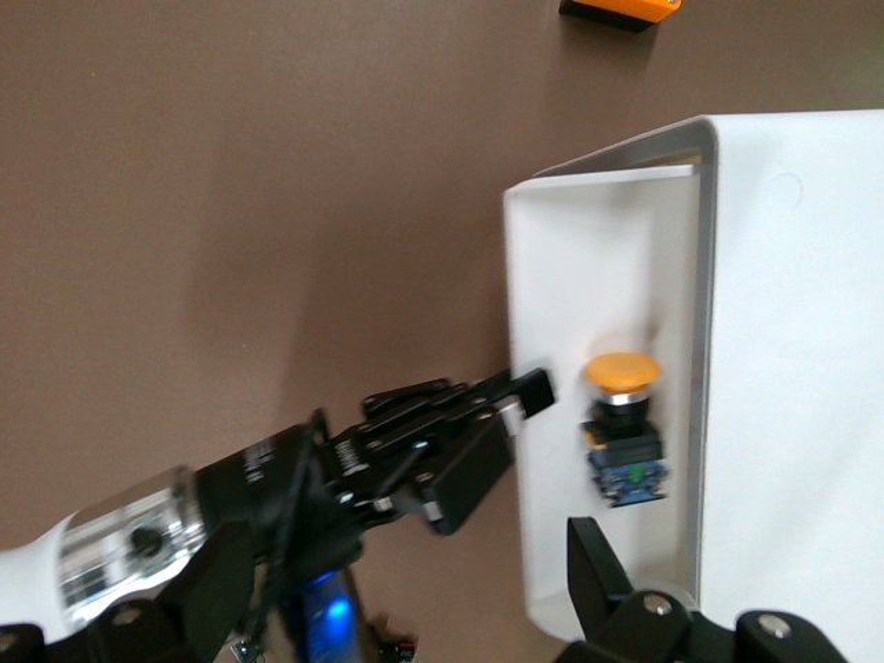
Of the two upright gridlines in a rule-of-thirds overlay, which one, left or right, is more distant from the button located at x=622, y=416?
left
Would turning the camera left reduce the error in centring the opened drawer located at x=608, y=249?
no
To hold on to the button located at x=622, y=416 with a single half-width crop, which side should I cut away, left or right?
left
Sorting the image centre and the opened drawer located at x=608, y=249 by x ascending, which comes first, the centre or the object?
the centre
